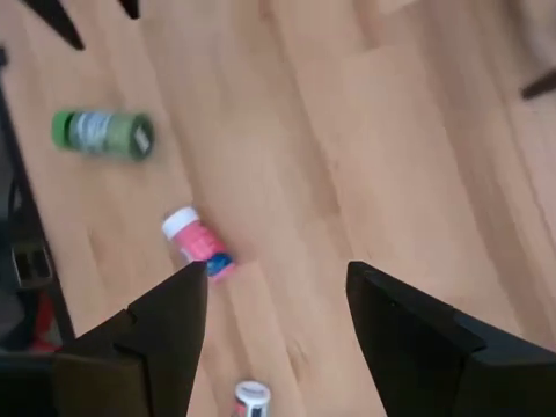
Query: Checking: how far is the pink bottle at (194, 242) from my camera right now? (Unit: m)
Result: About 0.355 m.
Query: Which of the two, point (416, 75) or point (12, 63), is further from the camera?
Result: Point (12, 63).
Query: Find the distance between point (95, 42) and the camera. (Unit: m)
Result: About 0.407 m.
Query: How far is point (292, 214) from me, looking through this camera? (Unit: m)
Result: About 0.377 m.
